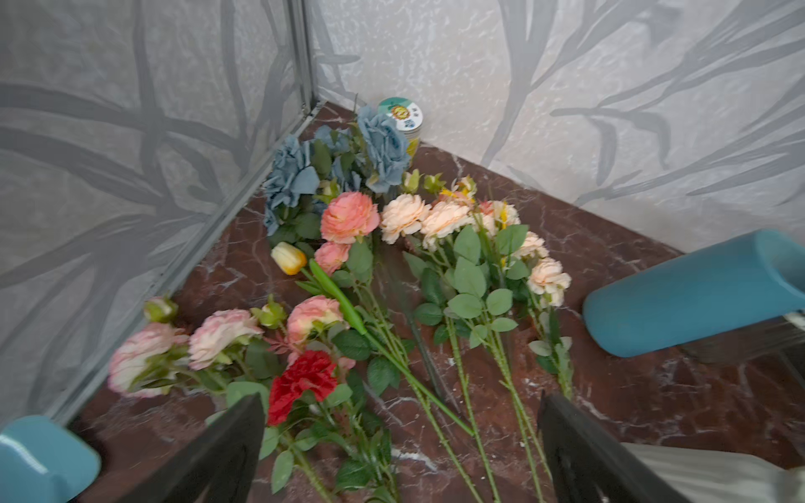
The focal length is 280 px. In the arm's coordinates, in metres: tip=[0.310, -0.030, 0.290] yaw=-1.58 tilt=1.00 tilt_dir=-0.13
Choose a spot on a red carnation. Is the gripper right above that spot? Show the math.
Red carnation: pixel (305, 382)
Spot straight below the gripper: (357, 418)
Gap right in the image ~ -0.053 m
Gap up in the image ~ 0.026 m
Image right, in the arm's axes = (cos(yaw), sin(yaw)) = (cos(-1.58), sin(-1.58)) = (-0.009, -1.000)
Image up, in the arm's axes = (-sin(yaw), cos(yaw)) = (1.000, -0.009)
Move = gap right * image right + gap up * image up = -0.053 * (-0.009, -1.000) + 0.026 * (1.000, -0.009) = (0.026, 0.053) m
New position = tip + move = (0.310, -0.030) + (0.026, 0.053) = (0.336, 0.023) m
Length of the move = sqrt(0.026**2 + 0.053**2) = 0.059 m
Lined up (within 0.02 m)? 0.059 >= 0.02, so no
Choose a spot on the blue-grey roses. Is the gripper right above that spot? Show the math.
Blue-grey roses: pixel (296, 175)
Spot straight below the gripper: (357, 418)
Gap right in the image ~ -0.101 m
Gap up in the image ~ 0.258 m
Image right, in the arm's axes = (cos(yaw), sin(yaw)) = (cos(-1.58), sin(-1.58)) = (-0.009, -1.000)
Image up, in the arm's axes = (-sin(yaw), cos(yaw)) = (1.000, -0.009)
Move = gap right * image right + gap up * image up = -0.101 * (-0.009, -1.000) + 0.258 * (1.000, -0.009) = (0.259, 0.099) m
New position = tip + move = (0.310, -0.030) + (0.259, 0.099) = (0.569, 0.069) m
Length of the move = sqrt(0.259**2 + 0.099**2) = 0.277 m
Lined up (within 0.02 m)? 0.277 >= 0.02, so no
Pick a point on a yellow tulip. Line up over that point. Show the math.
Yellow tulip: pixel (290, 258)
Spot straight below the gripper: (357, 418)
Gap right in the image ~ -0.100 m
Gap up in the image ~ 0.169 m
Image right, in the arm's axes = (cos(yaw), sin(yaw)) = (cos(-1.58), sin(-1.58)) = (-0.009, -1.000)
Image up, in the arm's axes = (-sin(yaw), cos(yaw)) = (1.000, -0.009)
Move = gap right * image right + gap up * image up = -0.100 * (-0.009, -1.000) + 0.169 * (1.000, -0.009) = (0.170, 0.098) m
New position = tip + move = (0.310, -0.030) + (0.170, 0.098) = (0.480, 0.068) m
Length of the move = sqrt(0.170**2 + 0.098**2) = 0.196 m
Lined up already (within 0.02 m)? 0.196 >= 0.02, so no
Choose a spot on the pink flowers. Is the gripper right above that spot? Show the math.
Pink flowers: pixel (439, 219)
Spot straight below the gripper: (357, 418)
Gap right in the image ~ 0.085 m
Gap up in the image ~ 0.210 m
Image right, in the arm's axes = (cos(yaw), sin(yaw)) = (cos(-1.58), sin(-1.58)) = (-0.009, -1.000)
Image up, in the arm's axes = (-sin(yaw), cos(yaw)) = (1.000, -0.009)
Move = gap right * image right + gap up * image up = 0.085 * (-0.009, -1.000) + 0.210 * (1.000, -0.009) = (0.209, -0.087) m
New position = tip + move = (0.310, -0.030) + (0.209, -0.087) = (0.519, -0.117) m
Length of the move = sqrt(0.209**2 + (-0.087)**2) = 0.226 m
Lined up (within 0.02 m)? 0.226 >= 0.02, so no
